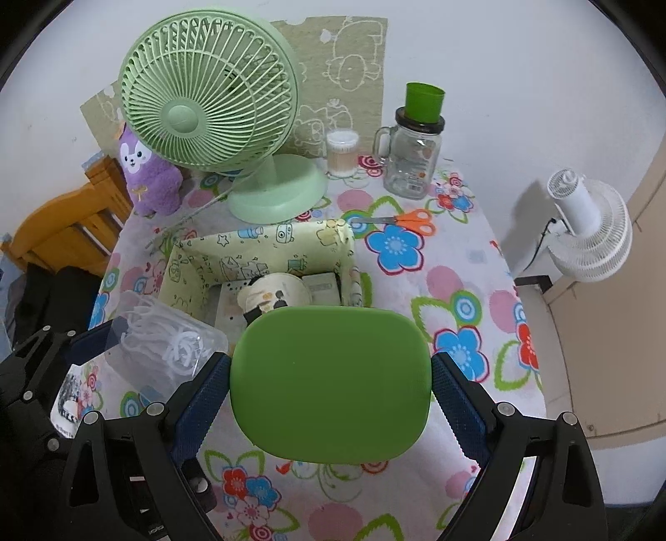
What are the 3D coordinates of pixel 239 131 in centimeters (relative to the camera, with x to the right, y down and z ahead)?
(-8.8, -14.7, 20.4)

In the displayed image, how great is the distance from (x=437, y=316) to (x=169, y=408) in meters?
0.294

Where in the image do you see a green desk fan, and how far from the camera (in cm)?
(208, 112), 17.6 cm

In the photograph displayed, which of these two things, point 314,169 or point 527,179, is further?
point 527,179

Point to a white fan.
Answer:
(591, 233)

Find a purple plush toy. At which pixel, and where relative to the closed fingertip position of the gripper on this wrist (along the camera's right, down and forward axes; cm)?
(148, 175), offset (-32.4, -23.0, 20.8)

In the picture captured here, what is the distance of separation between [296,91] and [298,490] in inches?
15.62

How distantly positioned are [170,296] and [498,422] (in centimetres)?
27.6

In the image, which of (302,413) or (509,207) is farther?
(509,207)

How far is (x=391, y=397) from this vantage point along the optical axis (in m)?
0.099

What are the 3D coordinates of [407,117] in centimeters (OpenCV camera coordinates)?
(10.3, -22.6, 28.2)

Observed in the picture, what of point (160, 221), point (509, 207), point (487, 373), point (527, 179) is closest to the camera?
point (487, 373)

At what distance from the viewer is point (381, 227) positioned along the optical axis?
366 mm

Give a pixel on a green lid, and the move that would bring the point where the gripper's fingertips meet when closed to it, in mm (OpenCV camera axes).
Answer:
(329, 383), offset (-2, 5, -28)

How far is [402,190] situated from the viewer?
379 mm

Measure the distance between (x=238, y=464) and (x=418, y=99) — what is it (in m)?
0.485

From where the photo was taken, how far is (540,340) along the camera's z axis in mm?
958

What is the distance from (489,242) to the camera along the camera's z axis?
0.348 m

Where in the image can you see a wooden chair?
[63,233]

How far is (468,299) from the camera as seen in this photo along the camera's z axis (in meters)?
0.303

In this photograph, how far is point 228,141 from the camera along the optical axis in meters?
0.214

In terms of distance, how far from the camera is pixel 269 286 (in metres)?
0.272
